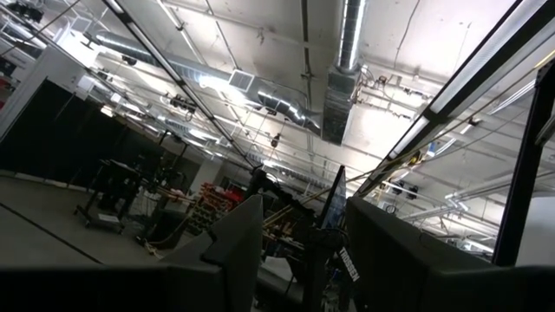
The surface at (213, 58) is at a depth of 338 cm.
From where the picture was taken, the surface at (407, 42) is about 209 cm away.
The 3D distance between the surface at (264, 72) and the surface at (342, 84) comes to 115 cm.
